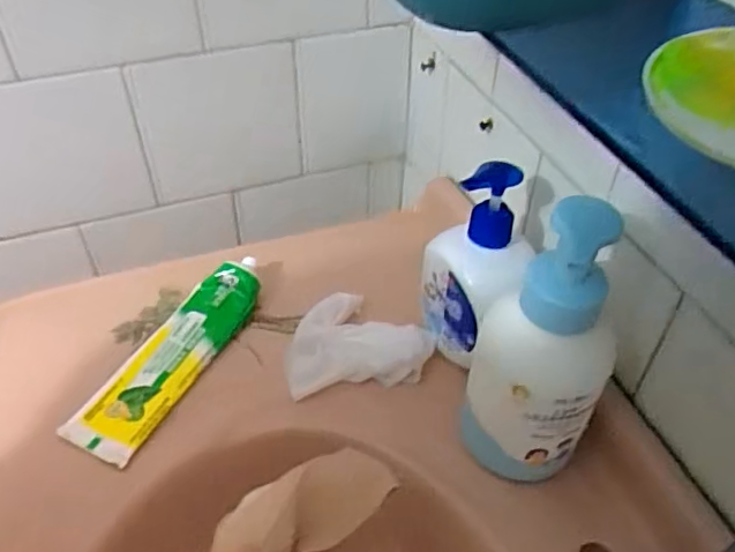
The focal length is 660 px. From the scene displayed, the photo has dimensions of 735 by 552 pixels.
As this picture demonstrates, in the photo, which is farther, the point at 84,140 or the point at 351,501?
the point at 84,140

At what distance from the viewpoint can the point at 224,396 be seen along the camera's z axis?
0.482 meters

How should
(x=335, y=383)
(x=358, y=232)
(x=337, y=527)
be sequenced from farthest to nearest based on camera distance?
1. (x=358, y=232)
2. (x=335, y=383)
3. (x=337, y=527)

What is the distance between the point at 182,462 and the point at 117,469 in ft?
0.138

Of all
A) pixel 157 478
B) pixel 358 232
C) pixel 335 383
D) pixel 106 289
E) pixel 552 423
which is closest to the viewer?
pixel 552 423

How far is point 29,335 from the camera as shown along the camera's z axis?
1.689ft

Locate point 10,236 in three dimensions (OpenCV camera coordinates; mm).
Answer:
(-334, -37, 620)

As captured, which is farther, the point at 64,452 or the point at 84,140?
the point at 84,140

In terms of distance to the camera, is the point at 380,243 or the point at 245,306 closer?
the point at 245,306

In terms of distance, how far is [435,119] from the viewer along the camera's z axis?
0.635 m

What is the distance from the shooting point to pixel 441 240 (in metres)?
0.490

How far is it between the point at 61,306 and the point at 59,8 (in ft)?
0.822

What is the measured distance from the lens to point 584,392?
381 mm

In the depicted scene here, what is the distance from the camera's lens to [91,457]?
1.458 feet

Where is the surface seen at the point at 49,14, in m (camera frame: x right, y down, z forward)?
(-0.268, -0.220, 0.558)

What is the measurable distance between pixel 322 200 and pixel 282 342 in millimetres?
243

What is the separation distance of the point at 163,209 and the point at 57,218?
0.097 m

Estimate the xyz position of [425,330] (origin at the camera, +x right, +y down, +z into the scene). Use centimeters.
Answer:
(4.5, 4.3, 51.6)

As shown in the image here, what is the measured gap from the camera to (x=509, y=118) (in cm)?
51.2

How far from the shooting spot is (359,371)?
50.1 cm

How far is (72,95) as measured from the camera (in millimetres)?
563

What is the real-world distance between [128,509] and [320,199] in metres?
0.391

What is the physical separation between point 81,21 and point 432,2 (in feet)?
1.012
